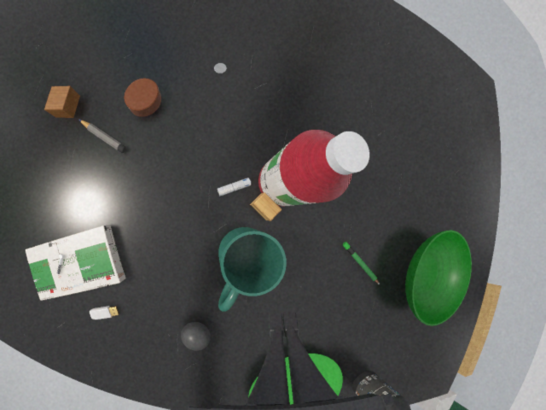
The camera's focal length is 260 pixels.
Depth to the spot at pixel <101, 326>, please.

~289 millimetres

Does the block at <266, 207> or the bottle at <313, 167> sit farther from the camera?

the block

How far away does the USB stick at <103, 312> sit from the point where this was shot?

~284 millimetres

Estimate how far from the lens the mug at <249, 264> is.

~340 millimetres

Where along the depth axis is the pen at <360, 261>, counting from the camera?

~375 millimetres

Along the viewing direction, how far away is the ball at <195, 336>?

~287 millimetres

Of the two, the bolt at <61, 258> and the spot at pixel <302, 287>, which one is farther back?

the spot at pixel <302, 287>

